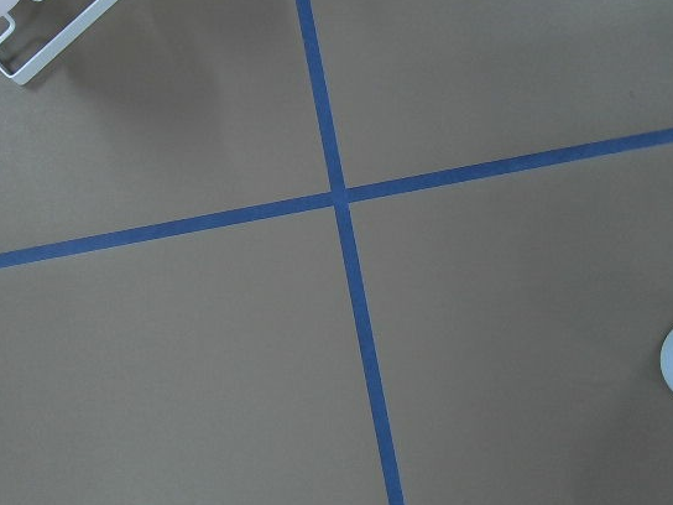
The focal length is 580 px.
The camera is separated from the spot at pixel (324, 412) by 14.9 inches.
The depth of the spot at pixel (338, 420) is 14.9 inches.
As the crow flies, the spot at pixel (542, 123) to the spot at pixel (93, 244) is 12.4 inches.
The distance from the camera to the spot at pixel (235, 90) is 15.5 inches.
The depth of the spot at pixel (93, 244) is 15.2 inches.
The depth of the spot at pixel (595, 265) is 15.2 inches.
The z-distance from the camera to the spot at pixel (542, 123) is 15.5 inches.
